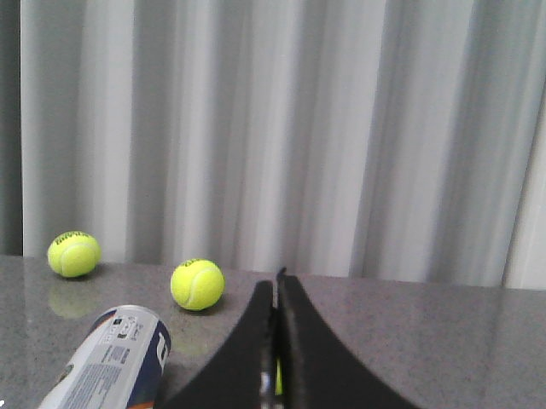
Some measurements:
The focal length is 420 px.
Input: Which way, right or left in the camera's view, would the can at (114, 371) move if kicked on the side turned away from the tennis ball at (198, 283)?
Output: Right.
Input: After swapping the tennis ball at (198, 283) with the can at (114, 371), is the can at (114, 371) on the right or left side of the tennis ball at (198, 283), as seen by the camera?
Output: Right.
